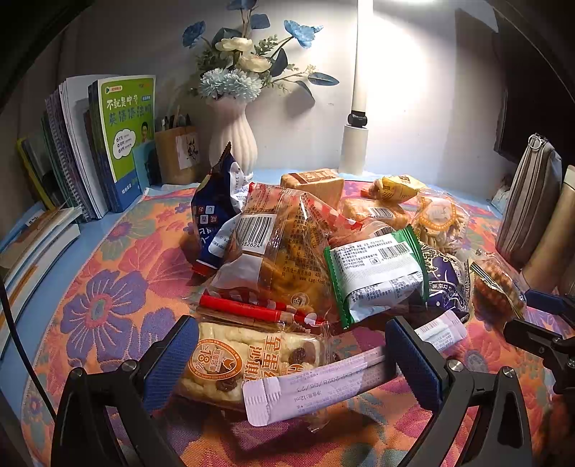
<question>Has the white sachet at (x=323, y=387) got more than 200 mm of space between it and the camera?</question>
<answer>No</answer>
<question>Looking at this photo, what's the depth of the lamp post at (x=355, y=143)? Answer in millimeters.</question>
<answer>354 mm</answer>
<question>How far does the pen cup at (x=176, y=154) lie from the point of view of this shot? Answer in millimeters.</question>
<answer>361 mm</answer>
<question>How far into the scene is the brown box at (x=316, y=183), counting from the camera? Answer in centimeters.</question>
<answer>24.9 cm</answer>
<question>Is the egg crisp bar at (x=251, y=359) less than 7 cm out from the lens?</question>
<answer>No</answer>
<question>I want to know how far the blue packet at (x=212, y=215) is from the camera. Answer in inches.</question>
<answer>6.9 in</answer>
